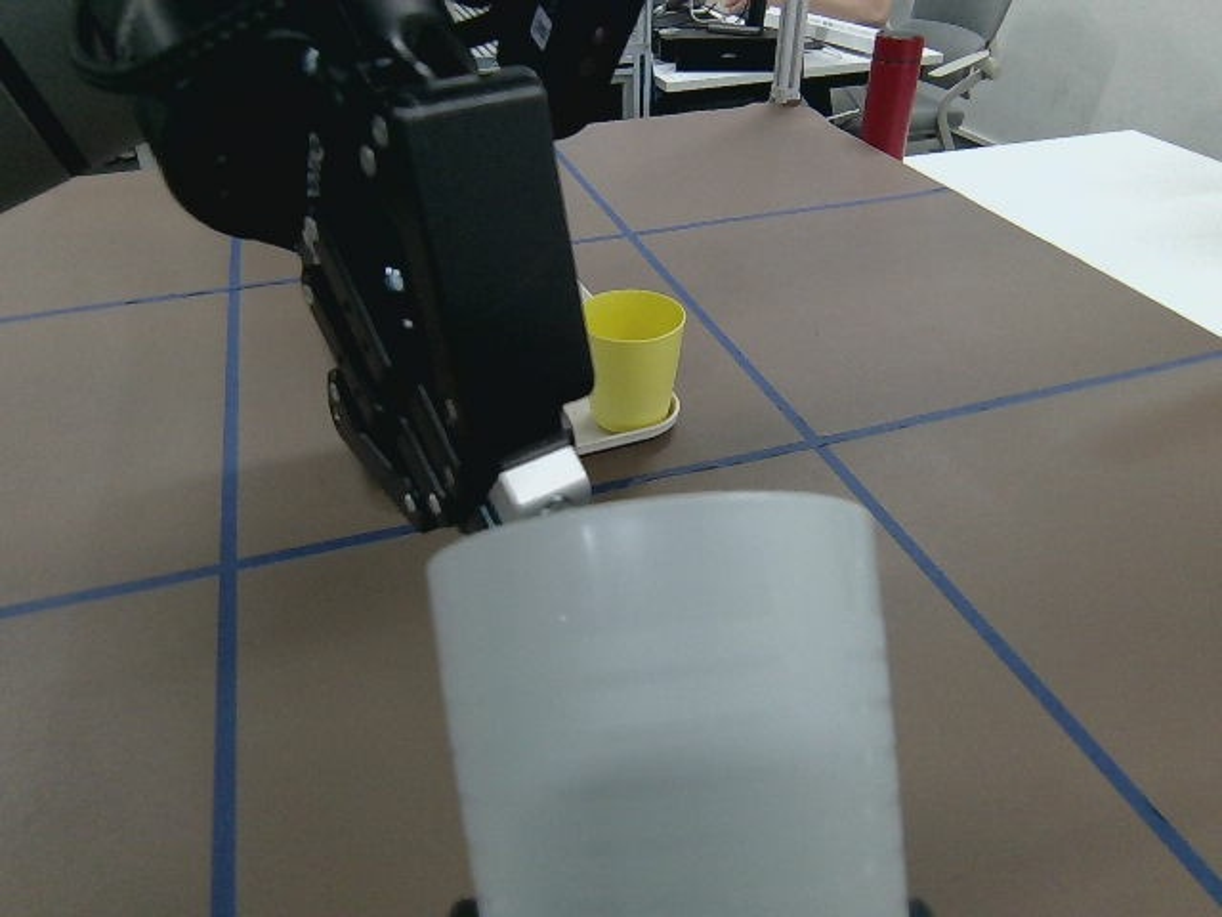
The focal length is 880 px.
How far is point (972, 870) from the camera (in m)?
0.376
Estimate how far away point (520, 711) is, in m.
0.140
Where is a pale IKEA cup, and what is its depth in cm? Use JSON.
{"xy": [669, 702], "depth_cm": 13.1}
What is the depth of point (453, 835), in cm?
39.2
